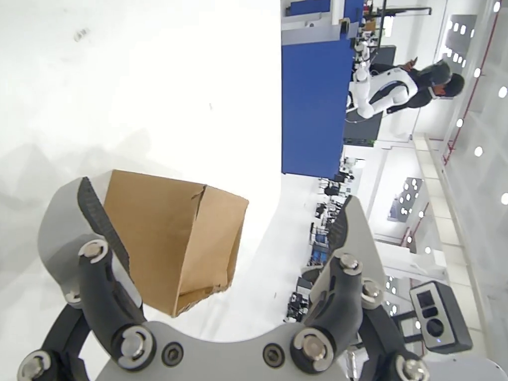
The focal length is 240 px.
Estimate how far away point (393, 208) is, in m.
5.832
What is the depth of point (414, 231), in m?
5.636
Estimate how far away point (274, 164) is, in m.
0.560
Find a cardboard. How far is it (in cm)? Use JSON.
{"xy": [181, 231], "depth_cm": 14.5}
